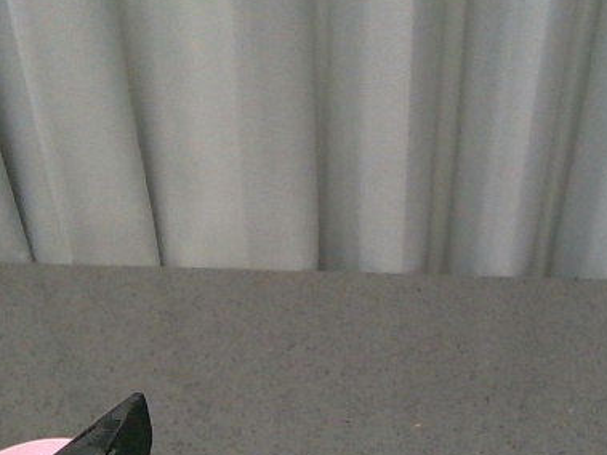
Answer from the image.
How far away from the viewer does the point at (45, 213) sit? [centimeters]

70.2 cm

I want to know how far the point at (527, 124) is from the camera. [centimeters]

62.3 cm

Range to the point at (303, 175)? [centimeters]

66.5 cm

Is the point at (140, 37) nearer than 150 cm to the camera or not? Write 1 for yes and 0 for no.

1

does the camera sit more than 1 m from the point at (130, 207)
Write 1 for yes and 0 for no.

0

